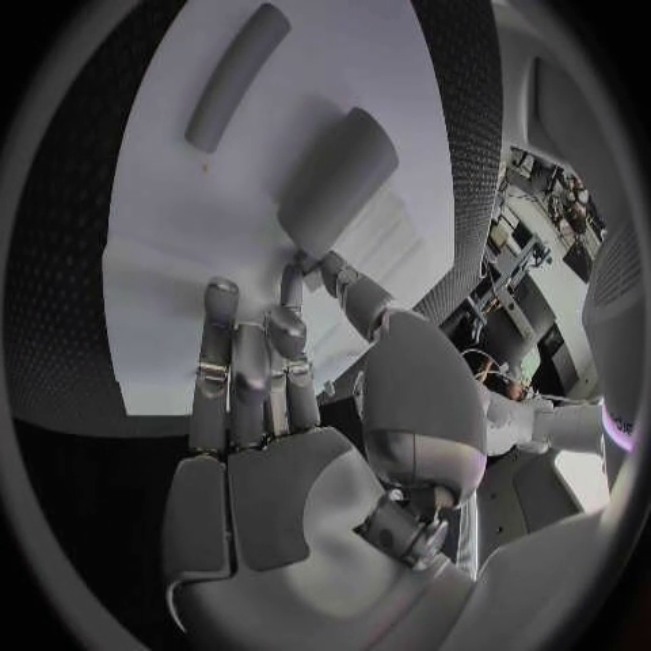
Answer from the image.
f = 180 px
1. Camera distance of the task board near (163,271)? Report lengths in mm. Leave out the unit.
84
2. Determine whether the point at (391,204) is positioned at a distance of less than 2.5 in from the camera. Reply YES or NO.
NO.
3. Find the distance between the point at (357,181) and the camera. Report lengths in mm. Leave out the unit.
68
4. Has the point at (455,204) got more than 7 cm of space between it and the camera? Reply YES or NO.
YES.
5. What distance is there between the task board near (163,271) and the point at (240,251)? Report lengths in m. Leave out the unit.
0.050
